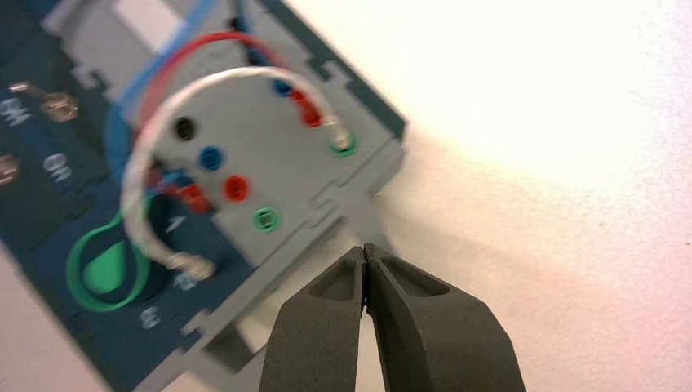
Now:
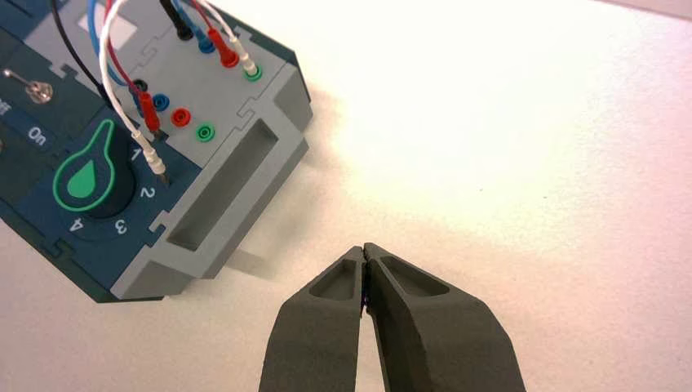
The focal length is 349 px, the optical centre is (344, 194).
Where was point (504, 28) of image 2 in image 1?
out of view
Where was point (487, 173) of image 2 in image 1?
[611, 203]
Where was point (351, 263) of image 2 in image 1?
on the gripper
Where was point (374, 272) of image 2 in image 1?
on the gripper
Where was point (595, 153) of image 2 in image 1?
out of view
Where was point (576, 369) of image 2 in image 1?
out of view
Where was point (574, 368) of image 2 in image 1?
out of view
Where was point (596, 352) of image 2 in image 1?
out of view
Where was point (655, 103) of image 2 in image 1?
out of view
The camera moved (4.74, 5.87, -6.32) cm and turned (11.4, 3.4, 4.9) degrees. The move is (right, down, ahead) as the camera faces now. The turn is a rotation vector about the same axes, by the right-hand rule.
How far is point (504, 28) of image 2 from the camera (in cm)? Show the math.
In image 1: out of view, so can't triangulate
Estimated depth ≈ 35.1 cm
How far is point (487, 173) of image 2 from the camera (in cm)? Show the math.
In image 1: (611, 203)
Lens distortion: small
With the camera's turn undone = (611, 203) rotated by (-11.4, -3.4, -4.9) degrees = (587, 250)
Shift in x = 587 - 487 = 100 px
Pixels from centre = 587 - 344 = 243 px
Depth = (focal length * move right - pixels from centre * move ahead) / shift = (349 * 4.74 - 243 * (-6.32)) / 100 = (1654.26 - (-1535.76)) / 100 = 3190.02 / 100 = 31.9 cm
